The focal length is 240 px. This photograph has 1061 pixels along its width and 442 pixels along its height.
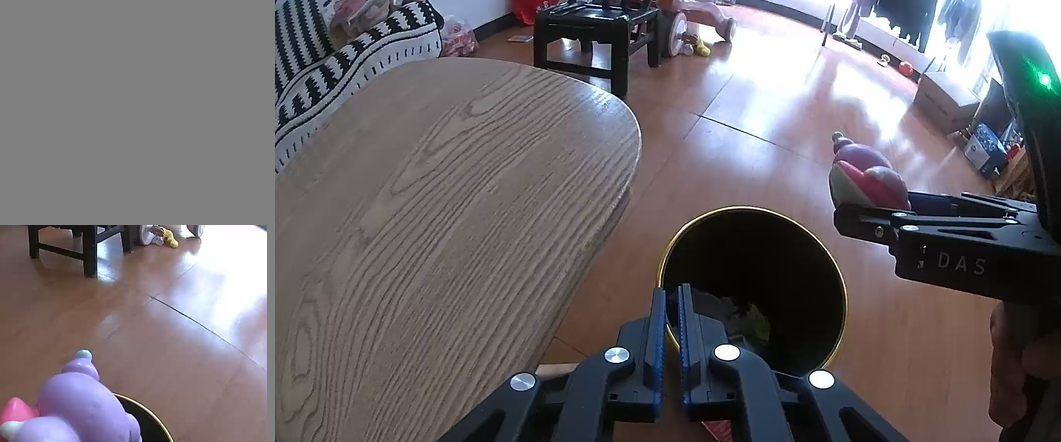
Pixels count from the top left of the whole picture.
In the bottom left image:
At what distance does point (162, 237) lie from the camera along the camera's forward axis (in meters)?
1.322

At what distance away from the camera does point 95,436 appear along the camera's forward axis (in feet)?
0.297

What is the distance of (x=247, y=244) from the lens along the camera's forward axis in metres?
1.697

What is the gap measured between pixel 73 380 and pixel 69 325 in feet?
2.375

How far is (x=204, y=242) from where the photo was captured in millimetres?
1507

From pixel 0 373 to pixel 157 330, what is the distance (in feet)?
1.768

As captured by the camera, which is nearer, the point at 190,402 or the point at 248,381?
the point at 190,402

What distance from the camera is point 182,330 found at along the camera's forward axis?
839 mm

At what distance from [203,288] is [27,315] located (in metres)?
0.772

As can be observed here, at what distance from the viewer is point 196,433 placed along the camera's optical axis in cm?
57.5

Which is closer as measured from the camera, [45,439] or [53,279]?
[45,439]

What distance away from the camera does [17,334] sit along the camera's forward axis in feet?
2.463

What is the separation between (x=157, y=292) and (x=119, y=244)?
0.479m

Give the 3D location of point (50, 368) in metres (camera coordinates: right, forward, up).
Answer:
(-0.245, 0.664, -0.102)

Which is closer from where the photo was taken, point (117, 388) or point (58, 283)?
point (117, 388)

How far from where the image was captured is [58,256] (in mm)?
1154

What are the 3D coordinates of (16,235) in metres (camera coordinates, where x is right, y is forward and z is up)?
(-0.743, 1.418, 0.737)
